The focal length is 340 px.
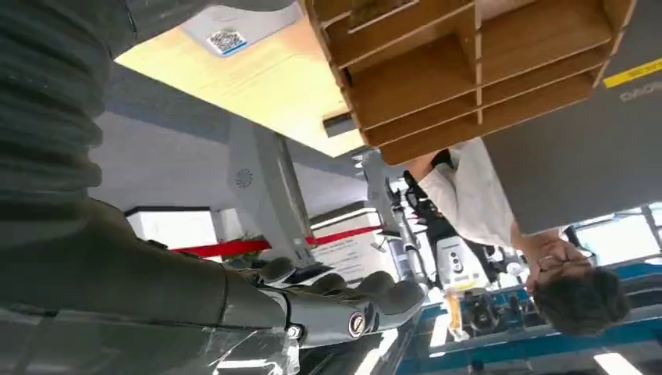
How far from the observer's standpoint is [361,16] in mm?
184

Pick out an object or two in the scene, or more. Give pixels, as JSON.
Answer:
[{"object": "card", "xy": [235, 32]}]

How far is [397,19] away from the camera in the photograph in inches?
8.35
